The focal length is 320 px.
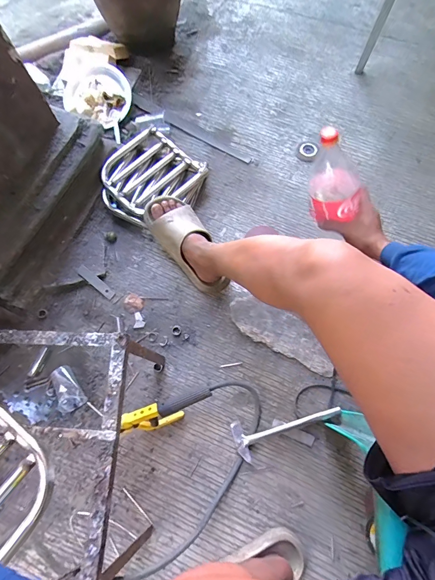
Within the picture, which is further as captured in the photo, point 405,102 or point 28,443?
point 405,102

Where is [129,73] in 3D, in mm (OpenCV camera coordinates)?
(-306, -750, 1122)

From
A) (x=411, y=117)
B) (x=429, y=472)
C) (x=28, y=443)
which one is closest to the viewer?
(x=429, y=472)

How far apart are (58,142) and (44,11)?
884mm

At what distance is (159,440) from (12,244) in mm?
580

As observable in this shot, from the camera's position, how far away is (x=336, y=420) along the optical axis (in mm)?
754

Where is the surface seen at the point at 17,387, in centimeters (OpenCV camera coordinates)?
(-49.2, 24.0, 79.9)

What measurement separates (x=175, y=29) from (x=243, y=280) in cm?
109.7

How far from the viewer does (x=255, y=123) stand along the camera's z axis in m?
1.043

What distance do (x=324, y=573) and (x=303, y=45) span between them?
4.994ft

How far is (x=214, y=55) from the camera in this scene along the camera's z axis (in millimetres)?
1154

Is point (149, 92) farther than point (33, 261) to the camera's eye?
Yes

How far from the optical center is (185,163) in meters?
0.929

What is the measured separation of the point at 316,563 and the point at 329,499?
122 mm

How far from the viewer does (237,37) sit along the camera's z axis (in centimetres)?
117.5

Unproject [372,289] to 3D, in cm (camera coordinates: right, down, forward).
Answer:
(17.3, 0.0, 36.2)

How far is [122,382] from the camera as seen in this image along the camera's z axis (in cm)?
52.5

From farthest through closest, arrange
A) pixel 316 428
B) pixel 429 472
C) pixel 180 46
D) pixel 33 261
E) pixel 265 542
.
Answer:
pixel 180 46, pixel 33 261, pixel 316 428, pixel 265 542, pixel 429 472

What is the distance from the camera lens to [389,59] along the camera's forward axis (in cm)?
110.0

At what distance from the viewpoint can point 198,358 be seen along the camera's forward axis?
821mm

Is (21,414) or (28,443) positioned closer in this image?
(28,443)

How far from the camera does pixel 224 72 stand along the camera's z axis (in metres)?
1.121

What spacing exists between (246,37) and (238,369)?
117.4 centimetres
